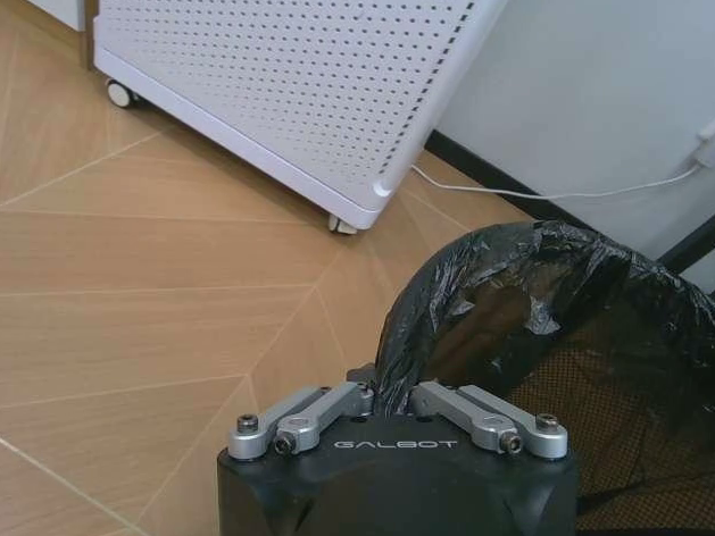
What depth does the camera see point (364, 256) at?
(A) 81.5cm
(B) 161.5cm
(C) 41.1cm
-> A
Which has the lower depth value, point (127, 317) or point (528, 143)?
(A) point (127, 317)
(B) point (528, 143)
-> A
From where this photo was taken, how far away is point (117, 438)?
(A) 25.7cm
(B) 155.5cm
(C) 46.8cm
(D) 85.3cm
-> C
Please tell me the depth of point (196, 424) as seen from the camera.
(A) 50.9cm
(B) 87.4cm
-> A
